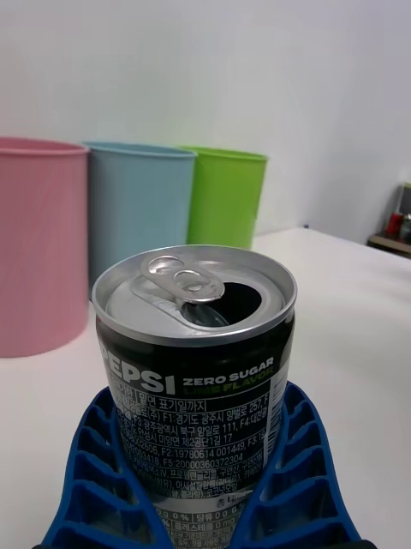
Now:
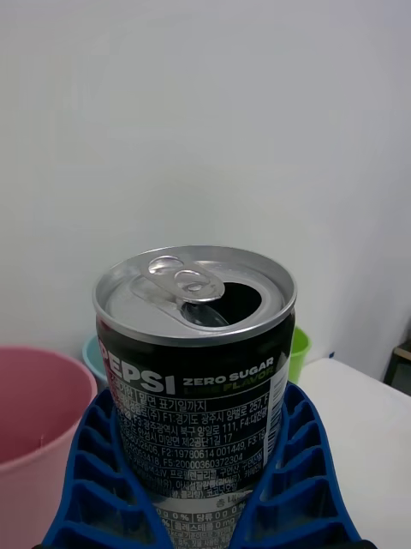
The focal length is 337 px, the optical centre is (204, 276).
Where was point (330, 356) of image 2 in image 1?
[305, 227]
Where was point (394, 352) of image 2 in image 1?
[370, 240]
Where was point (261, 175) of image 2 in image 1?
[223, 12]
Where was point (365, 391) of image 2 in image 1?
[332, 244]
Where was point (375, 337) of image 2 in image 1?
[349, 217]
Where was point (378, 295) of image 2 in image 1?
[350, 172]
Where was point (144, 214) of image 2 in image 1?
[116, 35]
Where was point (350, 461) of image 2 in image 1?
[311, 276]
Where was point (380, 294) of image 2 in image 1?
[352, 171]
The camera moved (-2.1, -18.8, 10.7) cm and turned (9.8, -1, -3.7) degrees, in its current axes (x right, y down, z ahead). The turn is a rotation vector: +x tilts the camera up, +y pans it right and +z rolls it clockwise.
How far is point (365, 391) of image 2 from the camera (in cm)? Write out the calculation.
In image 1: (332, 244)
Lens distortion: small
With the camera's turn undone = (332, 244) rotated by (-9.8, 1, 3.7) degrees = (339, 310)
Parallax in y = 310 - 391 = -81 px
Pixels from centre = 310 - 276 = 34 px
Depth = (focal length * move down - pixels from centre * move ahead) / parallax = (337 * (-18.8) - 34 * 10.7) / (-81) = (-6335.6 - 363.8) / (-81) = -6699.4 / (-81) = 82.7 cm
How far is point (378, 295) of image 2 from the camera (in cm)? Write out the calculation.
In image 1: (350, 172)
Lens distortion: small
With the camera's turn undone = (350, 172) rotated by (-9.8, 1, 3.7) degrees = (356, 241)
Parallax in y = 241 - 295 = -54 px
Pixels from centre = 241 - 276 = -35 px
Depth = (focal length * move down - pixels from centre * move ahead) / parallax = (337 * (-18.8) - (-35) * 10.7) / (-54) = (-6335.6 - (-374.5)) / (-54) = -5961.1 / (-54) = 110.4 cm
